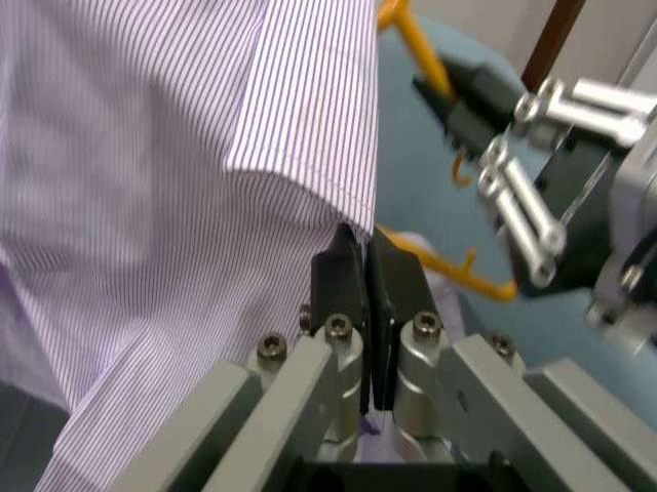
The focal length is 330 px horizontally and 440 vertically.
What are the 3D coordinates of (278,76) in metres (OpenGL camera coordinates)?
(-0.018, 0.049, -0.125)

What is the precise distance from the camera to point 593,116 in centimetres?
16.8

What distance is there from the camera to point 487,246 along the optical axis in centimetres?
68.2

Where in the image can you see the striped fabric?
(186, 154)

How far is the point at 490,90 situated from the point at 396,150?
477 millimetres

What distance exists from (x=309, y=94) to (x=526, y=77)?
0.82m

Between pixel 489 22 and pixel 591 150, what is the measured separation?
728 mm

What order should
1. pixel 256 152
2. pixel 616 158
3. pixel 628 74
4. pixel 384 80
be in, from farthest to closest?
pixel 628 74 → pixel 384 80 → pixel 616 158 → pixel 256 152

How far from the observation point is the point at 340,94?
131mm

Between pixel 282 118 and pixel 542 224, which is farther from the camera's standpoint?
pixel 542 224

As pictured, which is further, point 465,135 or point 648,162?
point 465,135

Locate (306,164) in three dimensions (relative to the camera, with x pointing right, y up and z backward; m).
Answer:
(-0.007, 0.023, -0.121)

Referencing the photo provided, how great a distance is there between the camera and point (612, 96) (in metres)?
0.17

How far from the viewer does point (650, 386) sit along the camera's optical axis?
0.44 metres

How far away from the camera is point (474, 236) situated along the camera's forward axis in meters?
0.71

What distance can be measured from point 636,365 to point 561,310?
0.354ft

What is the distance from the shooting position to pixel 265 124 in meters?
0.12

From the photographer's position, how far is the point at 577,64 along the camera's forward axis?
879 mm
